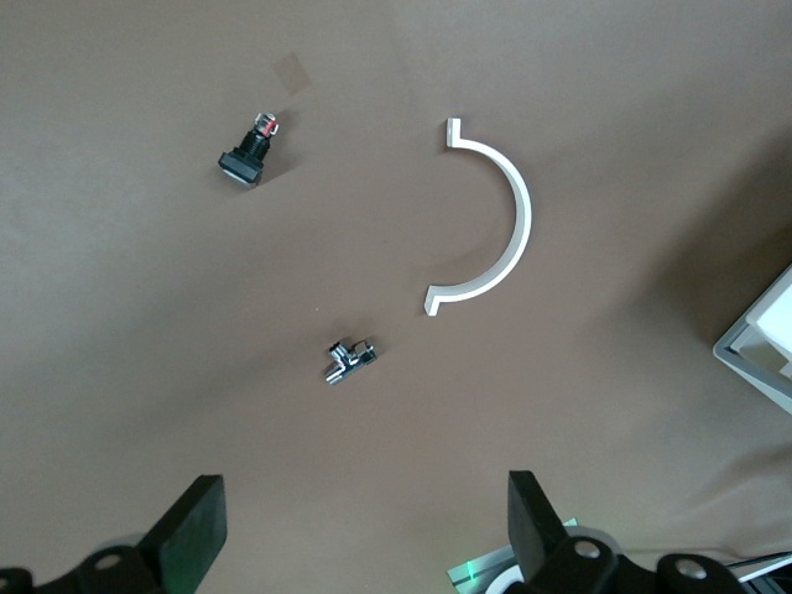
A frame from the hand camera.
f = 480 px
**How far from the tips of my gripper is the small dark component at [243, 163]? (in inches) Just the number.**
12.5

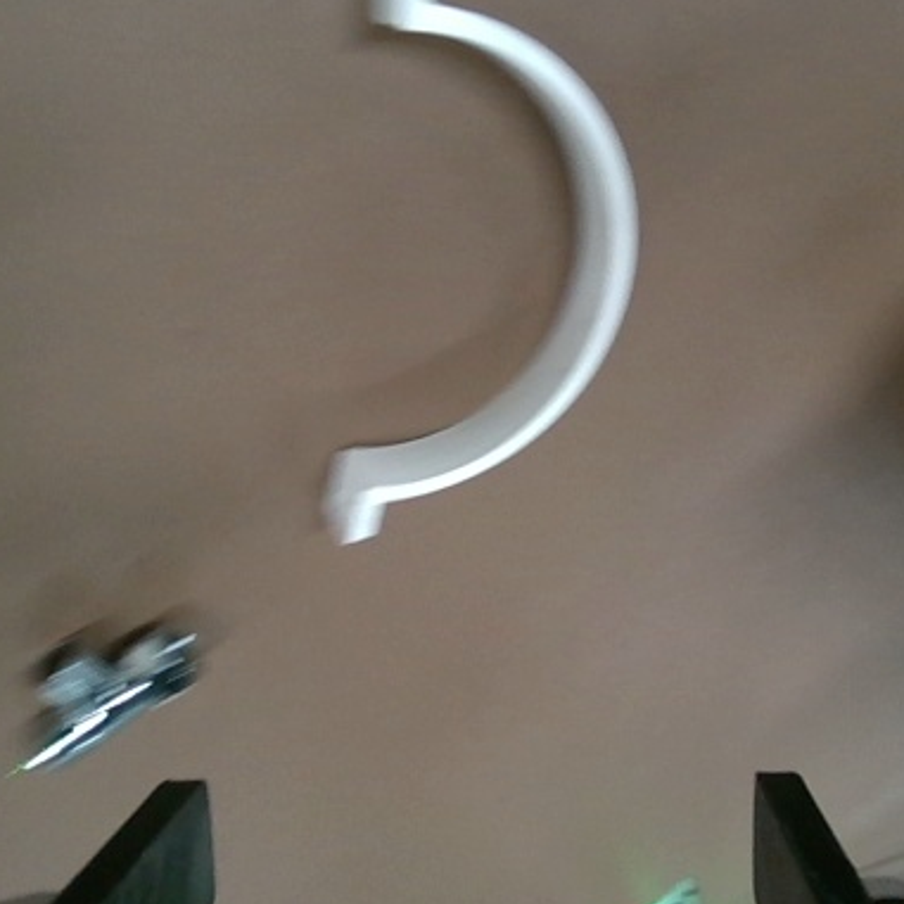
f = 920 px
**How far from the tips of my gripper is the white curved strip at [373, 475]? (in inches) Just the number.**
7.0

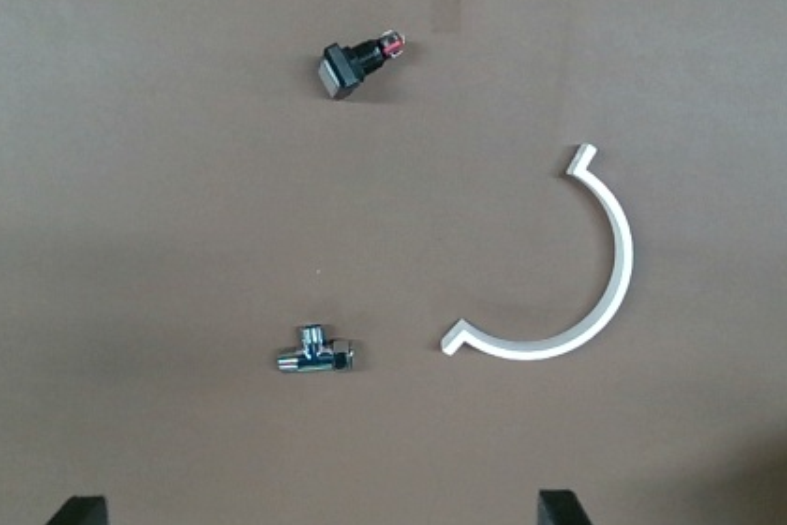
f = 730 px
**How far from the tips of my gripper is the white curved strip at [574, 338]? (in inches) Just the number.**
16.9

